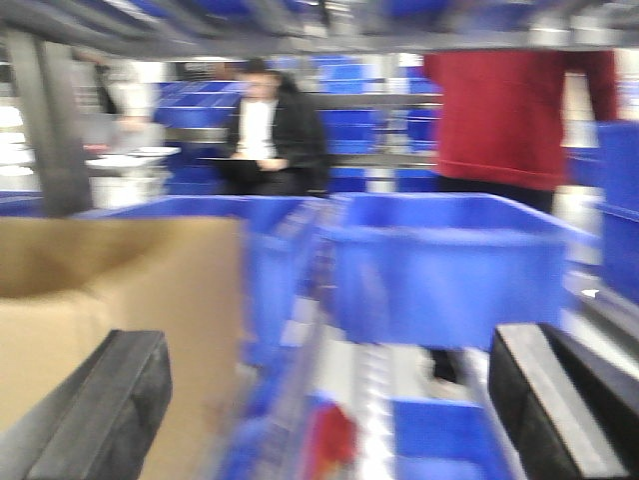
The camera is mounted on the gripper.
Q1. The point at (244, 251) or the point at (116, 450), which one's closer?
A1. the point at (116, 450)

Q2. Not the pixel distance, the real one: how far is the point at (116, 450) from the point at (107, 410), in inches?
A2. ~0.3 in

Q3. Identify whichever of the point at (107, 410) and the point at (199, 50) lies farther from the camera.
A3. the point at (199, 50)

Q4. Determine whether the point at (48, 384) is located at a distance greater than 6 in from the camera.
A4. yep

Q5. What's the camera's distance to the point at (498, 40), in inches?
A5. ~35.3 in

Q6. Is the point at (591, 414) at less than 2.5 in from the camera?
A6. nope

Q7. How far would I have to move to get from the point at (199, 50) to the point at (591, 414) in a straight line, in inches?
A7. ~38.5 in

